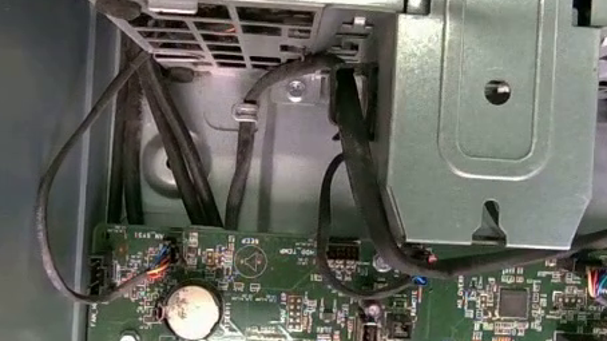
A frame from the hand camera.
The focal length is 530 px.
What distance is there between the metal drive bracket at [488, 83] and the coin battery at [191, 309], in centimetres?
13.1 centimetres
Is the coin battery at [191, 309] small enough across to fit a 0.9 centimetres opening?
No
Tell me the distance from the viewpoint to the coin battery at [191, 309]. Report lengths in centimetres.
19.4 centimetres
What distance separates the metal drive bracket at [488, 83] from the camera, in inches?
4.8 inches
